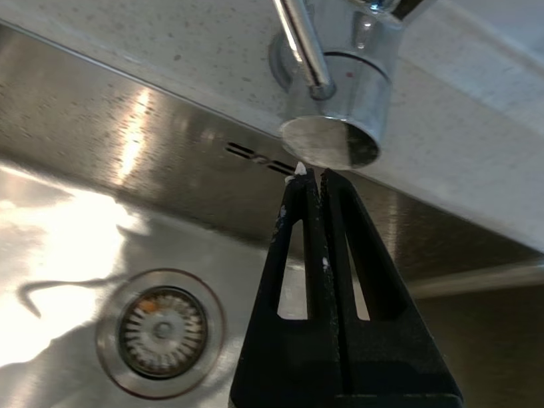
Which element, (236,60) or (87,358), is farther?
(87,358)

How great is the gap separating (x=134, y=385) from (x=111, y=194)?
0.172 meters

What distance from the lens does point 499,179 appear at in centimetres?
31.8

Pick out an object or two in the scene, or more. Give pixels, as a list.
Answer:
- thin lever (294, 26)

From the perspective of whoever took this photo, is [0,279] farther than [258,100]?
Yes

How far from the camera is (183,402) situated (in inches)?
14.89

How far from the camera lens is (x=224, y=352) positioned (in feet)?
1.330

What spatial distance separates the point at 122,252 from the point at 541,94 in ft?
1.186

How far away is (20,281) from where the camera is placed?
0.374 m

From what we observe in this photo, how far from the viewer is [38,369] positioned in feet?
1.163

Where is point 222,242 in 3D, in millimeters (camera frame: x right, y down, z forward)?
(-51, 39, 442)

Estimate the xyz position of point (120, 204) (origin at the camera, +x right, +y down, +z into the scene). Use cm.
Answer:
(-14.5, 0.1, 42.0)

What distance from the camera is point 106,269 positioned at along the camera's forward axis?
399 mm

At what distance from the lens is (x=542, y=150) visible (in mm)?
338

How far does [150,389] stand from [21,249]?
16.4cm

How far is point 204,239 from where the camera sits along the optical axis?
437mm

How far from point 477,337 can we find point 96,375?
0.309 meters
